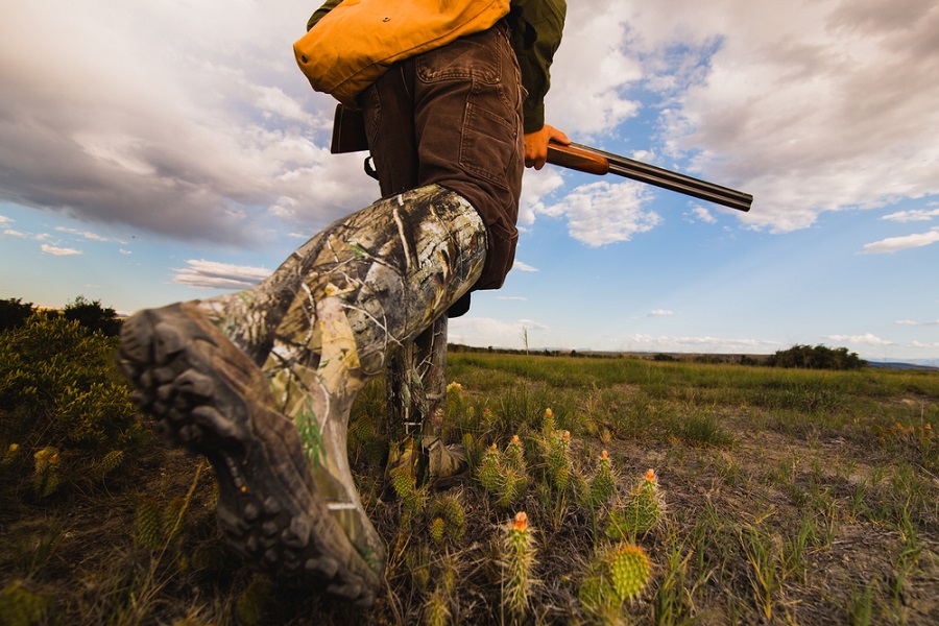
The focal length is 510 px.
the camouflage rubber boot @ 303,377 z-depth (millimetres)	425
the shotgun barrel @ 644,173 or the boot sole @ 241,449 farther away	shotgun barrel
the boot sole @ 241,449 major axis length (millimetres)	274
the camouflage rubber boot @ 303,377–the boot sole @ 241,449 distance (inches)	2.9
